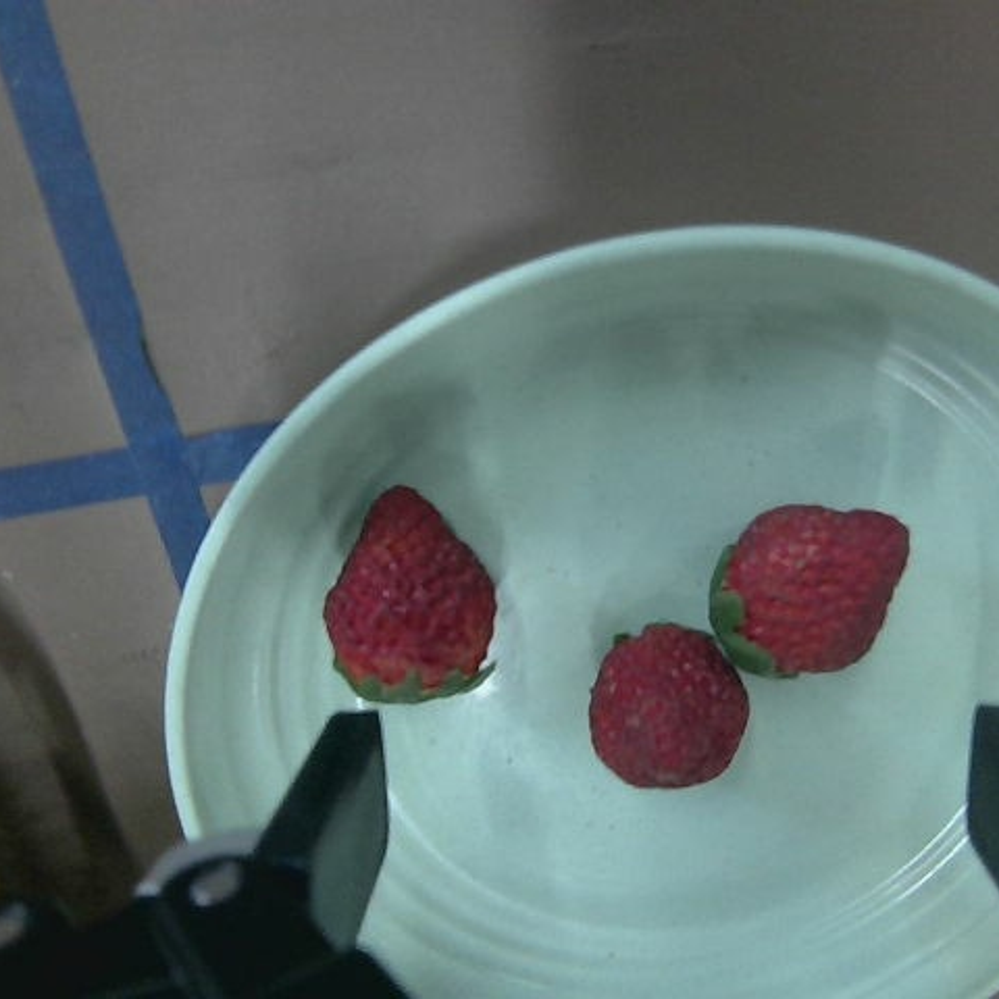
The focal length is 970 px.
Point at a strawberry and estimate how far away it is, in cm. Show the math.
Pixel: (411, 602)
Edge pixels: (408, 488), (408, 700)
Apparent size = 700 - 488 = 212 px
Physical size: about 3.8 cm
Depth = focal length * physical size / apparent size = 970 * 3.8 / 212 = 17.4 cm
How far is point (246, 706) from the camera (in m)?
0.181
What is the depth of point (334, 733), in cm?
13.5
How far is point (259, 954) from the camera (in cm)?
8.4
